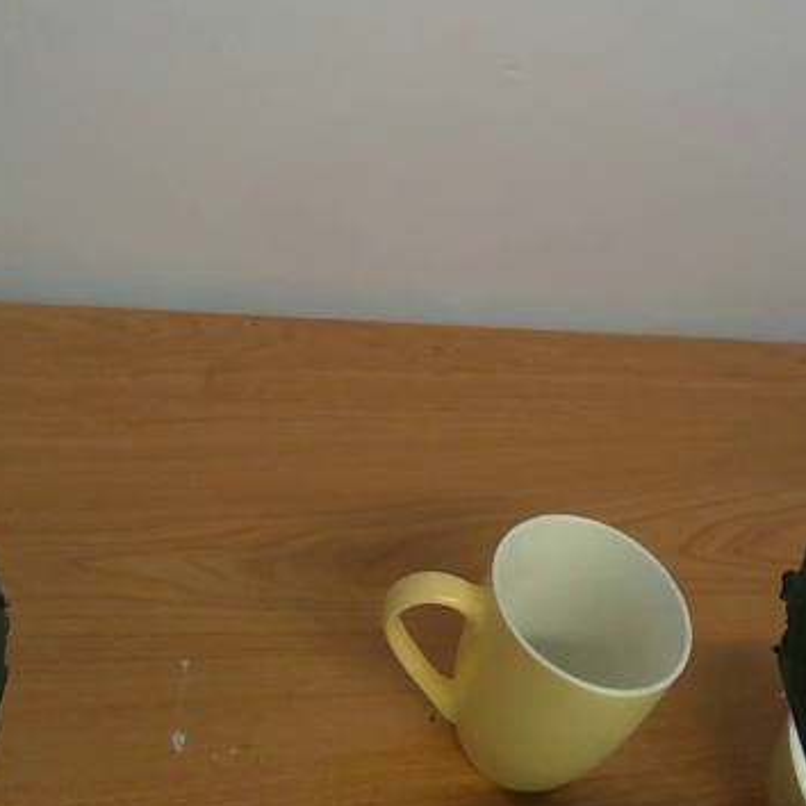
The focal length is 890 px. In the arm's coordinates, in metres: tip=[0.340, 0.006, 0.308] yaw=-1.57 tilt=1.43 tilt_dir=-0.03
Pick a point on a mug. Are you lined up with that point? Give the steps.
Mug: pixel (577, 629)
Where the gripper would land if it went straight down: below the picture
Offset right in the picture: about 0.134 m
Offset up in the picture: about 0.181 m
Picture right, in the arm's axes = (cos(yaw), sin(yaw)) = (cos(-1.57), sin(-1.57)) = (0.001, -1.000)
Picture up, in the arm's axes = (-sin(yaw), cos(yaw)) = (1.000, 0.001)
Move = offset right * picture right + offset up * picture up = 0.134 * (0.001, -1.000) + 0.181 * (1.000, 0.001) = (0.181, -0.134) m
Goal = tip + move = (0.340, 0.006) + (0.181, -0.134) = (0.521, -0.128) m
Distance to move = sqrt(0.181^2 + (-0.134)^2) = 0.225 m
Lined up (within 0.02 m)? 0.225 >= 0.02, so no
